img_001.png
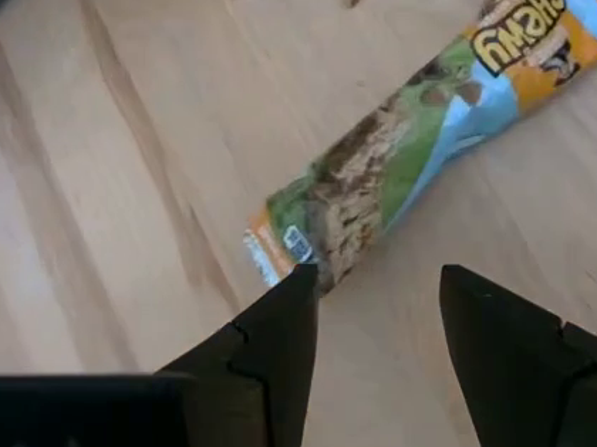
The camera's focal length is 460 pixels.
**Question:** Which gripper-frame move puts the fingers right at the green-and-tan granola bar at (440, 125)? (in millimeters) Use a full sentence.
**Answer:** 17 mm to the right, 33 mm up and 24 mm forward to get there.

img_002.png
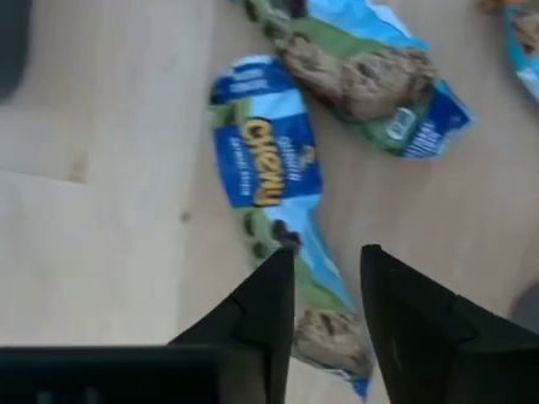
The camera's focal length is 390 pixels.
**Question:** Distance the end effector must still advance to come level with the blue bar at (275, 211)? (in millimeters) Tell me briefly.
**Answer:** Estimated 28 mm.

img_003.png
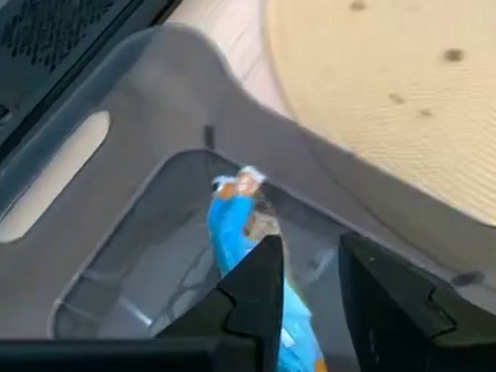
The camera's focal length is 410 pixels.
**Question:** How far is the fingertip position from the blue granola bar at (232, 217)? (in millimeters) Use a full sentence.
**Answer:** The fingertips are 68 mm from the blue granola bar at (232, 217).

